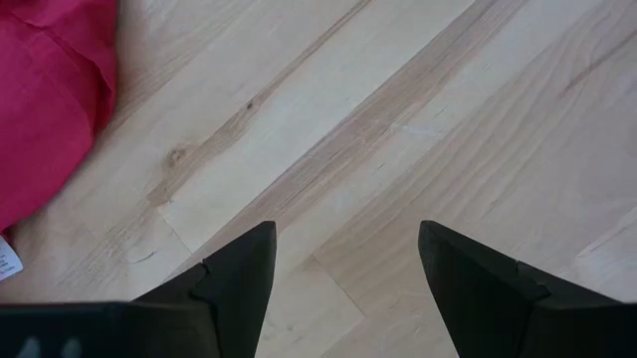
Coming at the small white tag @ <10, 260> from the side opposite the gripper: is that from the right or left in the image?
Left

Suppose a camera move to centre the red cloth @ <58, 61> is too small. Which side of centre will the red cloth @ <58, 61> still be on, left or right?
Left

